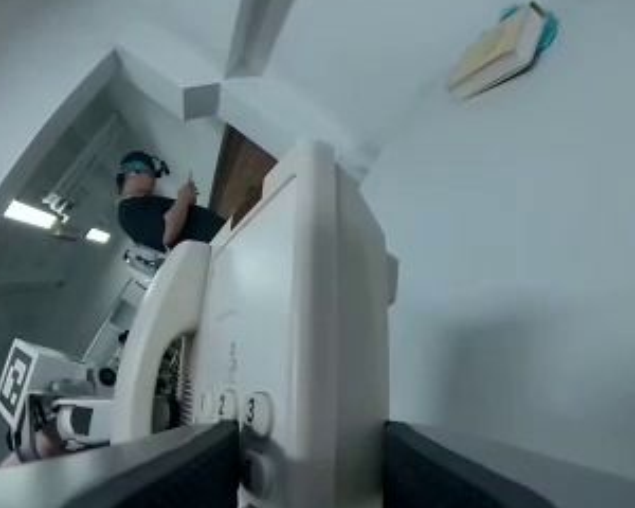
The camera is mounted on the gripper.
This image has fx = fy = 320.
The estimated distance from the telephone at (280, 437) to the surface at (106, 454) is 0.04m.
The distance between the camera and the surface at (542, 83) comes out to 0.42m.
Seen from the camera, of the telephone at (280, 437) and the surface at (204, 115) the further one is the surface at (204, 115).
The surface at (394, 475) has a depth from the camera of 0.08m.
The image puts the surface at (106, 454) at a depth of 0.06m.
